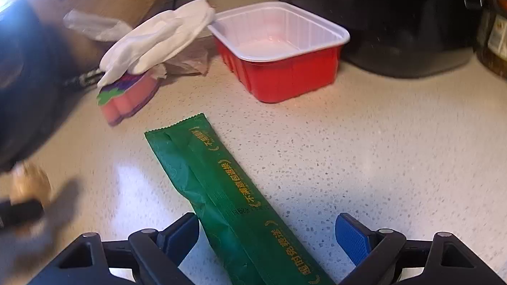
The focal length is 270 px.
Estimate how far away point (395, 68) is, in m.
0.263
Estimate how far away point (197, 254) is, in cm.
15.9
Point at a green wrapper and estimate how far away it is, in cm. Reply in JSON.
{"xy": [227, 197], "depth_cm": 18.1}
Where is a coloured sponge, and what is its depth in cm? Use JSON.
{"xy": [126, 96], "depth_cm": 25.7}
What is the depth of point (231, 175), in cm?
19.7
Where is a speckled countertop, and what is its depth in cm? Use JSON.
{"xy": [389, 139], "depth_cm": 21.2}
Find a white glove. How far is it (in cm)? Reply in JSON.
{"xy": [159, 42], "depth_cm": 26.6}
